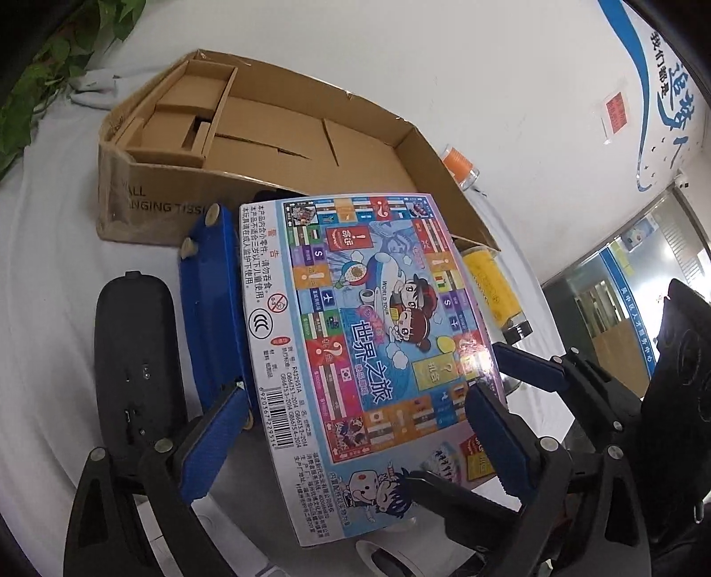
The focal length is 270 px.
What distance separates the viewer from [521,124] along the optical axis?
2.038 feet

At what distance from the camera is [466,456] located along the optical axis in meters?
0.13

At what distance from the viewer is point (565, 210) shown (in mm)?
1141

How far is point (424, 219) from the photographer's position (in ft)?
0.57

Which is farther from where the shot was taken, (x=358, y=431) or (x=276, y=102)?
(x=276, y=102)

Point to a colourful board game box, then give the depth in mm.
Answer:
[368,337], 138 mm

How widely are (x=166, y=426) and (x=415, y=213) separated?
0.650ft

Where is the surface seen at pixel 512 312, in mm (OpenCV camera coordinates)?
(155, 7, 239)

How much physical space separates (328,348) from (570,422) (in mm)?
604

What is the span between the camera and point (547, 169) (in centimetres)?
82.9

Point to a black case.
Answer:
[133,355]

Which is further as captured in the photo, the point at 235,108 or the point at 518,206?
the point at 518,206

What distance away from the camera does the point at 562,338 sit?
2.17m

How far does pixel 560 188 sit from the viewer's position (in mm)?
956

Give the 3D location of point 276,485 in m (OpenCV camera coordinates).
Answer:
(-0.047, 0.108, 0.133)

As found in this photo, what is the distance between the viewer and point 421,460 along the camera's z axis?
12.2 cm

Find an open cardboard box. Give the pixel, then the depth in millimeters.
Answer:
(310, 147), 314 millimeters

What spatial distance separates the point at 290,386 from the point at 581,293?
2.96 meters

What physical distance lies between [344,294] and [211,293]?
0.250 feet

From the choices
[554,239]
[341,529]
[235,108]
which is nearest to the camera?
[341,529]
